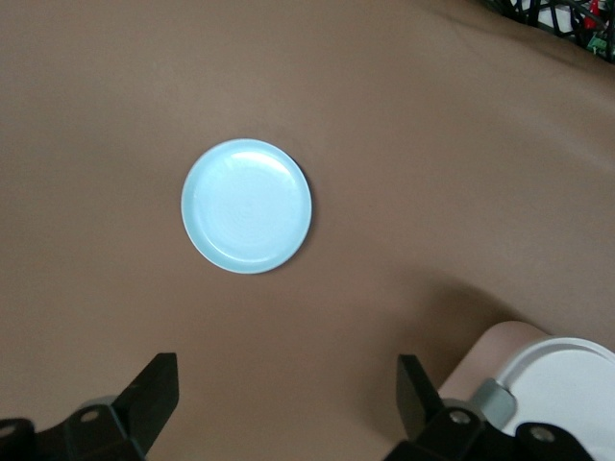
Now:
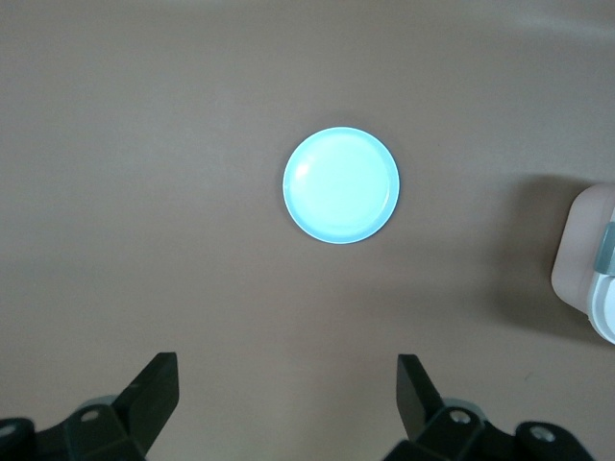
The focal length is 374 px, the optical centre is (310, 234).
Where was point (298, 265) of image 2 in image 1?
[175, 271]
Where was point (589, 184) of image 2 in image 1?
[512, 317]
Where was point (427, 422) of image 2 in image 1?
on the gripper
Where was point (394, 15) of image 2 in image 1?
[376, 45]
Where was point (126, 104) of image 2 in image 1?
[62, 27]
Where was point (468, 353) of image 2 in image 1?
[315, 438]
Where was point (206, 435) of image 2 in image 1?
[20, 405]
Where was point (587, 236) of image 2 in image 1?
[473, 376]
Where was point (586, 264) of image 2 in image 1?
hidden
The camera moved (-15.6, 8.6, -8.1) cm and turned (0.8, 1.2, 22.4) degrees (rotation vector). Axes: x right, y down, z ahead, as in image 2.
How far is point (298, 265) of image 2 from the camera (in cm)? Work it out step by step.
Match in image 1: (175, 271)
Lens distortion: small
Without the rotation = (175, 271) rotated by (-0.8, -1.2, -22.4) degrees = (192, 327)
Disparity in x = 192 - 298 = -106 px
Pixels from centre = 192 - 310 = -118 px
Depth = (focal length × move right - pixels from centre × move ahead) / disparity = (374 × (-15.6) - (-118) × (-8.1)) / (-106) = (-5834.4 - 955.8) / (-106) = -6790.2 / (-106) = 64.1 cm
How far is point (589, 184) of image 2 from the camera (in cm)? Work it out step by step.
Match in image 1: (512, 317)
Lens distortion: small
Without the rotation = (512, 317) rotated by (-0.8, -1.2, -22.4) degrees = (520, 240)
Disparity in x = 520 - 589 = -69 px
Pixels from centre = 520 - 310 = 210 px
Depth = (focal length × move right - pixels from centre × move ahead) / disparity = (374 × (-15.6) - 210 × (-8.1)) / (-69) = (-5834.4 - (-1701)) / (-69) = -4133.4 / (-69) = 59.9 cm
